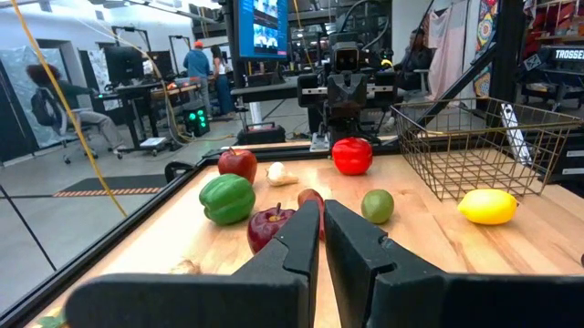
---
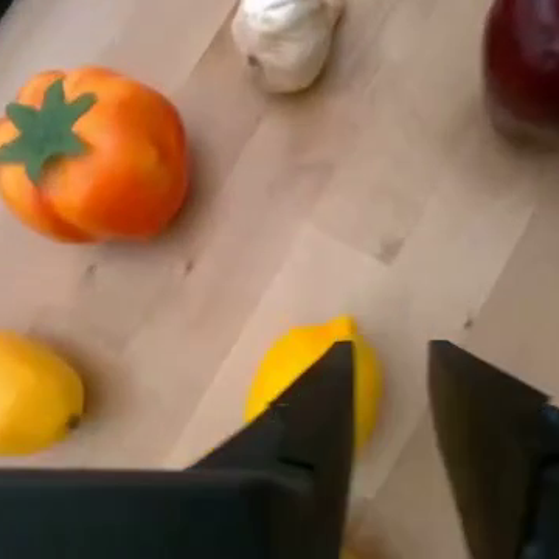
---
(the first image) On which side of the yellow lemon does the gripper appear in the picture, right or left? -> left
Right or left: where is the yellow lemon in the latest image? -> left
